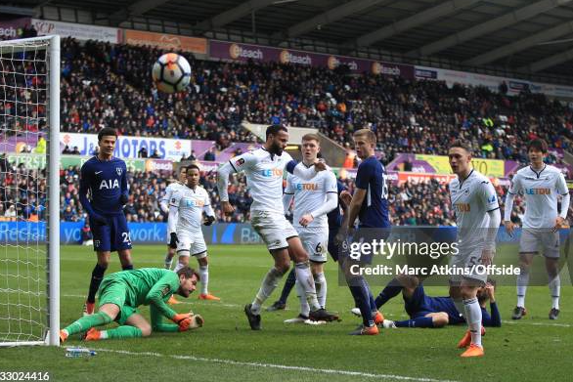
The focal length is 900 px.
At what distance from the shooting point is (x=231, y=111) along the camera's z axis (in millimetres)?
44617

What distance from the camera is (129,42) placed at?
146 ft

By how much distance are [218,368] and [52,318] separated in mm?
1946

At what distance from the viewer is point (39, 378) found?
661 centimetres

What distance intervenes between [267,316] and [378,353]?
3.81 meters

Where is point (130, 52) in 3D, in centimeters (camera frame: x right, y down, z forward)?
(-764, -680, 4401)

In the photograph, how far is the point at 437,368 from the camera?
740cm

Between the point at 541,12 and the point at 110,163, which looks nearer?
the point at 110,163

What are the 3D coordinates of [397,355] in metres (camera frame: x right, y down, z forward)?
(1.01, 1.49, 8.17)

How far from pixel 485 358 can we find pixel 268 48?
1705 inches

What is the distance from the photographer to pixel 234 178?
129ft

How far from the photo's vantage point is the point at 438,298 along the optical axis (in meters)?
10.8

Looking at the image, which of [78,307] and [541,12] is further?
[541,12]

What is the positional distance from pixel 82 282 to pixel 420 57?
44.1m

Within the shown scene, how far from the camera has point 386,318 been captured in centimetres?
1188

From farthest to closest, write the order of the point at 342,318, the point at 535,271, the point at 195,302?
the point at 535,271 > the point at 195,302 > the point at 342,318

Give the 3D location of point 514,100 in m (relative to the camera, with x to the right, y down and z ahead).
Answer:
(15.66, -6.24, 61.69)

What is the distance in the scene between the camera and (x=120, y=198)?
11074 mm

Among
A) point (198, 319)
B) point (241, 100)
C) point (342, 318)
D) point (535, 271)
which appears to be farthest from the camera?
point (241, 100)

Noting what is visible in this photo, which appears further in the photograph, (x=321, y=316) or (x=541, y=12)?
(x=541, y=12)

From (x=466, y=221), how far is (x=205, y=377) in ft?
10.1

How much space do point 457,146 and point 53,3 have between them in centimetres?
3807

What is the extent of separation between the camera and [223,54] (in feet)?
158
